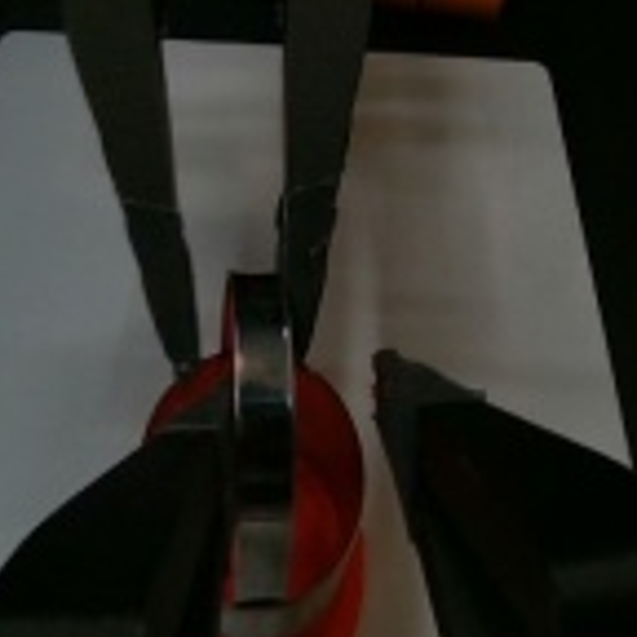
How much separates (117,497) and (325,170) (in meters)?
0.10

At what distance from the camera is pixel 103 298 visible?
250 mm

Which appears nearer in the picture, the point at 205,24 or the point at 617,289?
the point at 617,289

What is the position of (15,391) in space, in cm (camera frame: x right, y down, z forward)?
(-10.2, 1.8, 23.1)

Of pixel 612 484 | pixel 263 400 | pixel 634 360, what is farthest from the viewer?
pixel 634 360

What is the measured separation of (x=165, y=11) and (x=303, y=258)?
0.20 m

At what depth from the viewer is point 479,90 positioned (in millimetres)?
308

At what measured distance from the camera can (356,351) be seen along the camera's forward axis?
238mm

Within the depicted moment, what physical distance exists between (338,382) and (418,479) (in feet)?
0.35

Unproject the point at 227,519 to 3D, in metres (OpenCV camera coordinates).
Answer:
(-0.016, 0.027, 0.126)

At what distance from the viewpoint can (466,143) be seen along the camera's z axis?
0.29 m

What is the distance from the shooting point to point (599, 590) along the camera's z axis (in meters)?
0.07

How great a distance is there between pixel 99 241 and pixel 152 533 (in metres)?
0.20

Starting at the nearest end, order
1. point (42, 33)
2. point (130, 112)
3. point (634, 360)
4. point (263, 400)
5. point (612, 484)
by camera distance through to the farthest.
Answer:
point (612, 484) → point (263, 400) → point (130, 112) → point (634, 360) → point (42, 33)

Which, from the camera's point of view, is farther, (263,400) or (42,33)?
(42,33)

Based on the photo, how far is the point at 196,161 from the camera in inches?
11.27

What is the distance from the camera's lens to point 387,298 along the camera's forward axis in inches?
9.83

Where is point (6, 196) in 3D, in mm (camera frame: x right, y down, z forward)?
(-128, -37, 277)

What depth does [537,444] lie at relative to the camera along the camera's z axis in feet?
0.33

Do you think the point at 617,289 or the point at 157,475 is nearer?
the point at 157,475

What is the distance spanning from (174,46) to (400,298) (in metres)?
0.16

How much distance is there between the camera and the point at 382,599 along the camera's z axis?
195 mm

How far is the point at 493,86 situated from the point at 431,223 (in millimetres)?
74
